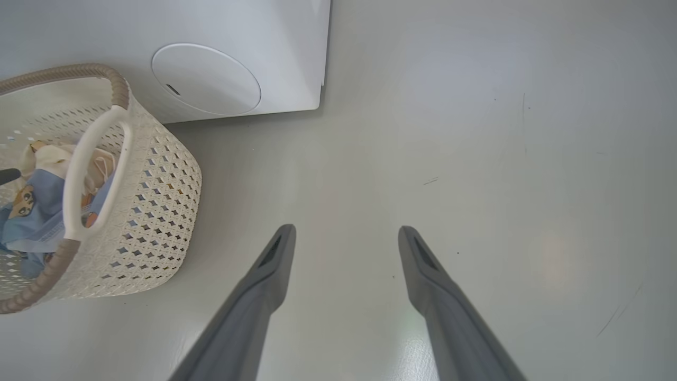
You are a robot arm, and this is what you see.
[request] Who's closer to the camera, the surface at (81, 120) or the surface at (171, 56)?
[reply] Closer: the surface at (171, 56)
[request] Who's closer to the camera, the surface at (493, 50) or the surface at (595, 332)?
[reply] Closer: the surface at (595, 332)
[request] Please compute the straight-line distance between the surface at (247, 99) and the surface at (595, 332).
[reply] 38.2 centimetres
